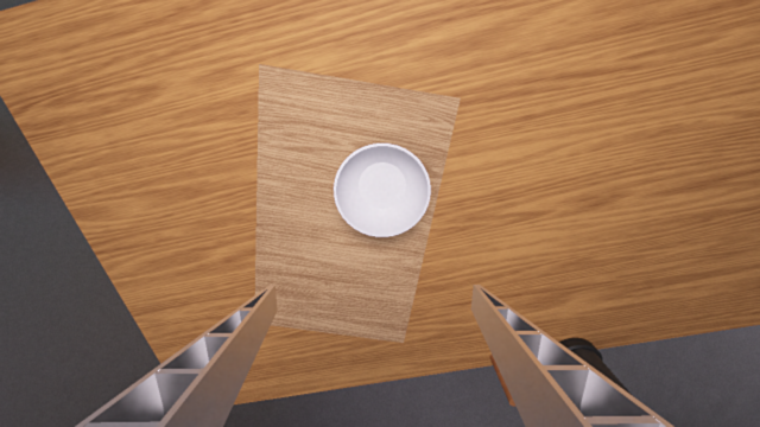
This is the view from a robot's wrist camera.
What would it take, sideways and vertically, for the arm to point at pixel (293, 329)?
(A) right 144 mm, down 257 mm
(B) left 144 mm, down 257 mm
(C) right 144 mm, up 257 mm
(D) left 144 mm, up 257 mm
(B)
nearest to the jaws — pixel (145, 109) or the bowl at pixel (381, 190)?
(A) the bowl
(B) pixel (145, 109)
(A)
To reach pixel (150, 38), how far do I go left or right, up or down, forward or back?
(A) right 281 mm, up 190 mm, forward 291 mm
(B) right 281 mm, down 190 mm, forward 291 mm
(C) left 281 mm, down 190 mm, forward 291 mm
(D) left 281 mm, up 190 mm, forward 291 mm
(D)
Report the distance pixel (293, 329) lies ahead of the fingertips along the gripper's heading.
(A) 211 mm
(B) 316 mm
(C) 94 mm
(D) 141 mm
(B)
